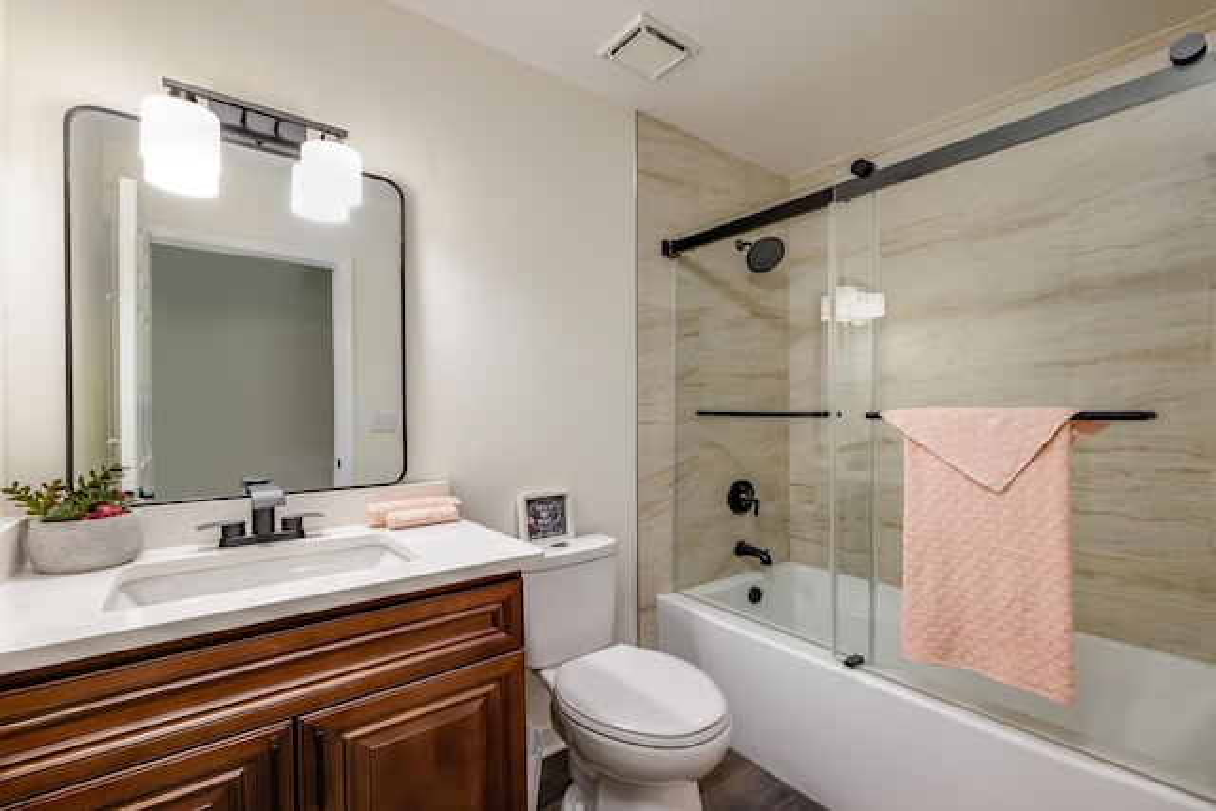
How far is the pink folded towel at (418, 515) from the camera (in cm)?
147.9
